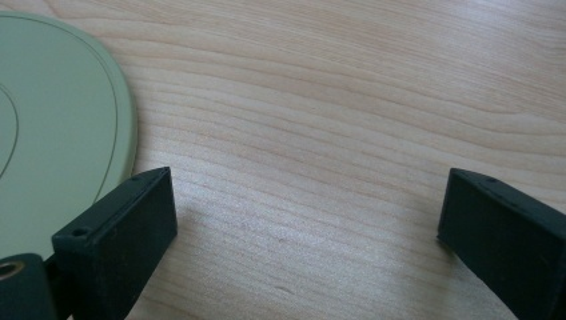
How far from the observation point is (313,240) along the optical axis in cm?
9.7

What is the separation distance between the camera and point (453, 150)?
113 mm

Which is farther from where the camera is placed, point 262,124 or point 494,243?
point 262,124

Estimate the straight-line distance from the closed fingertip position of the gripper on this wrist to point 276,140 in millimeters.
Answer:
20

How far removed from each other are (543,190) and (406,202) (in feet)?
0.172

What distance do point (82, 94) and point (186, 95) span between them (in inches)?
1.55

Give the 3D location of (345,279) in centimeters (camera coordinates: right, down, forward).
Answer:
(2.0, 3.8, 9.1)

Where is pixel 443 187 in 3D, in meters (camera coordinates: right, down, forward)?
(0.060, 0.010, 0.106)

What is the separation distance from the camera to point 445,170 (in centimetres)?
10.9

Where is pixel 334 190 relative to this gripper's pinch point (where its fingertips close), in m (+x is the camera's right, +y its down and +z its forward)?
(0.010, 0.002, -0.007)

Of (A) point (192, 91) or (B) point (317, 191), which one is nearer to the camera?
(B) point (317, 191)

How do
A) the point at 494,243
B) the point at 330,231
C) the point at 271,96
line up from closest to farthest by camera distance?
the point at 494,243
the point at 330,231
the point at 271,96

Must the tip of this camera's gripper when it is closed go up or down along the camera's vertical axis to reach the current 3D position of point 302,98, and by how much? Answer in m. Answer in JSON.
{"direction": "up", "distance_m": 0.035}

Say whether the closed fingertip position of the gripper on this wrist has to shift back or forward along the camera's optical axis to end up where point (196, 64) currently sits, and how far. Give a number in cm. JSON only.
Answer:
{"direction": "forward", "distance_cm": 2.0}

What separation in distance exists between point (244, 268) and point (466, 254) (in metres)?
0.064

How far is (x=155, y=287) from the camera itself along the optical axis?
8.9cm

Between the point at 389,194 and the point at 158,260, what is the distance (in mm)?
78

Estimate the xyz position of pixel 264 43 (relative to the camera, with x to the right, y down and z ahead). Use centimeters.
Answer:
(-0.8, -5.7, 13.9)

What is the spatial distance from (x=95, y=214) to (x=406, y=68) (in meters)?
0.132

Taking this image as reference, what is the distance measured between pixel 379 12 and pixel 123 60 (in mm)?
130

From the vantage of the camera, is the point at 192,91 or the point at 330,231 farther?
the point at 192,91

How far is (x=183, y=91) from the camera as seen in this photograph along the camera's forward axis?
0.409 ft

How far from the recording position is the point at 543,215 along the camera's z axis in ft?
0.200

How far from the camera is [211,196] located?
103mm

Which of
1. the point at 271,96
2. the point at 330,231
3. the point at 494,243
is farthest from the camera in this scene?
the point at 271,96

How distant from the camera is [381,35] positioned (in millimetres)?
143

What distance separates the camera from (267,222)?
0.326 feet
